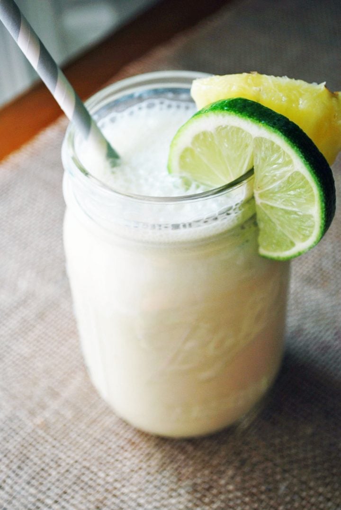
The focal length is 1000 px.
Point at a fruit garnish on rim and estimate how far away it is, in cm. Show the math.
Pixel: (267, 153)
Opposite edges: (208, 78), (326, 231)
Size in the image = sqrt((326 - 208)**2 + (231 - 78)**2) = 193 px
Actual size ~ 6.2 cm
Depth = focal length * actual size / size in the image = 1000 * 6.2 / 193 = 32.1 cm
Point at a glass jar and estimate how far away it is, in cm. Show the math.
Pixel: (172, 290)
Opposite edges: (111, 86), (215, 431)
Size in the image = sqrt((215 - 111)**2 + (431 - 86)**2) = 360 px
Actual size ~ 12.9 cm
Depth = focal length * actual size / size in the image = 1000 * 12.9 / 360 = 35.8 cm
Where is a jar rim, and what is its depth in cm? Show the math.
Pixel: (132, 88)
Opposite edges: (95, 93), (210, 197)
Size in the image = sqrt((210 - 95)**2 + (197 - 93)**2) = 155 px
Actual size ~ 5.9 cm
Depth = focal length * actual size / size in the image = 1000 * 5.9 / 155 = 38.1 cm
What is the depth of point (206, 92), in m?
0.327
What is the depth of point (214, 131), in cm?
32.3
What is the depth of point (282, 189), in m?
0.325
